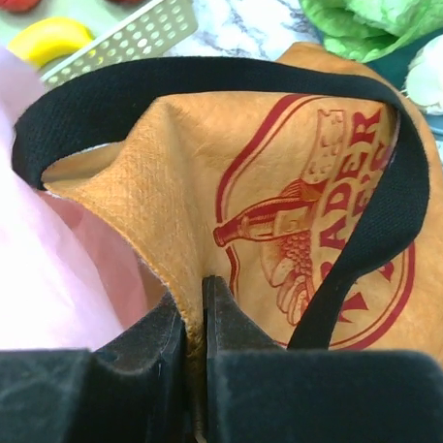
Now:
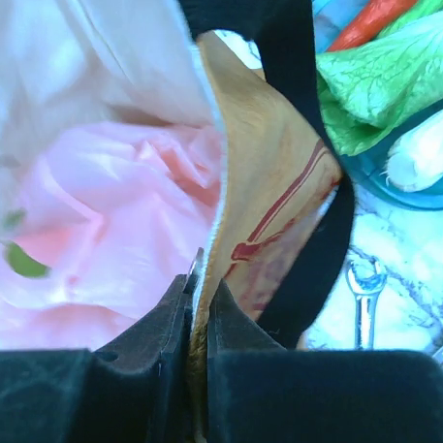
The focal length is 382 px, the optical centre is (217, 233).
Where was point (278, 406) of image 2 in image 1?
on the gripper
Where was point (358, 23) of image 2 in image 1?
out of view
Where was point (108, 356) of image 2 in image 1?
on the gripper
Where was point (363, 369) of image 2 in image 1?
on the gripper
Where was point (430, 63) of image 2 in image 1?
out of view
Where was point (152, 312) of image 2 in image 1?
on the gripper
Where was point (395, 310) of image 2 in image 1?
out of view
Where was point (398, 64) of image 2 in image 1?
out of view
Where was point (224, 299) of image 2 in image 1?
on the gripper
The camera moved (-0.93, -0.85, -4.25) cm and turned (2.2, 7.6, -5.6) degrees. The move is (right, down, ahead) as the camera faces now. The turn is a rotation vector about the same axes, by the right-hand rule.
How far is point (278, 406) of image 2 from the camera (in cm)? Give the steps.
In image 1: it moves with the camera, so can't triangulate
Depth ≈ 3.1 cm
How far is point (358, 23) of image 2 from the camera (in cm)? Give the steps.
In image 1: out of view, so can't triangulate
Depth ≈ 40.5 cm
